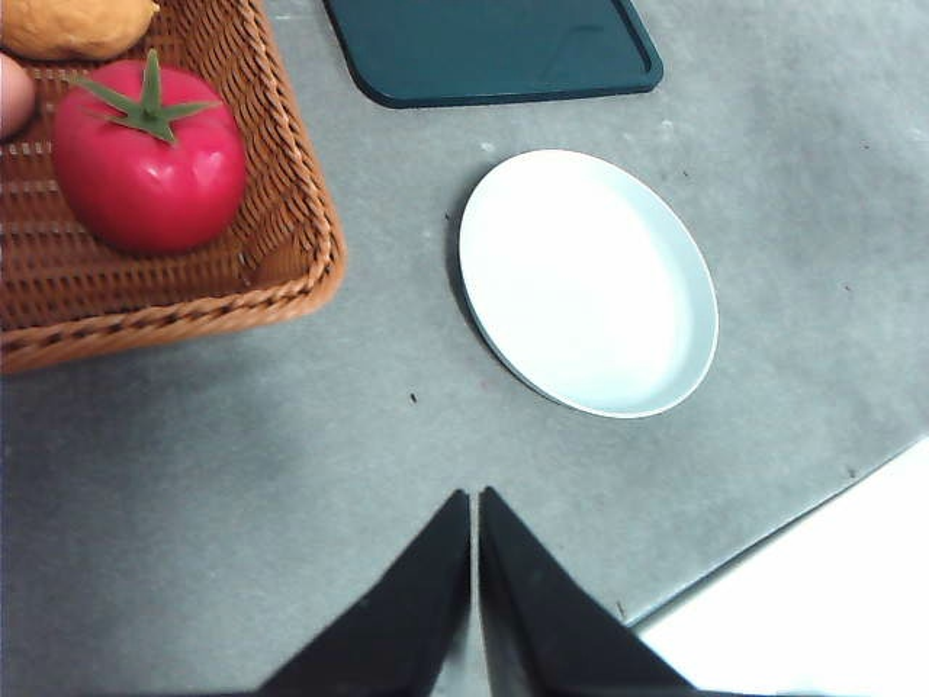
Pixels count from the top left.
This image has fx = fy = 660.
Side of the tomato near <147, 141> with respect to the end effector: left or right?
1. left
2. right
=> 1
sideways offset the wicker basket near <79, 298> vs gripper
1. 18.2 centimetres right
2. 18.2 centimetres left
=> 2
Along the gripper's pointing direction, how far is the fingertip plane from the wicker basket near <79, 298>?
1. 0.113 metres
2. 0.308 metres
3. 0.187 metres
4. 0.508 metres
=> 3
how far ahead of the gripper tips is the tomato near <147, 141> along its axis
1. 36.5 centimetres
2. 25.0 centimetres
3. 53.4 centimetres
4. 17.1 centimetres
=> 4
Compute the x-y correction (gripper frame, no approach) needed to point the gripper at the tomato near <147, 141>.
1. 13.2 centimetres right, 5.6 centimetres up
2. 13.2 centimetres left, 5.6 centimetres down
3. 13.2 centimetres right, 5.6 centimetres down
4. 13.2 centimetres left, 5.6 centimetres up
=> 4
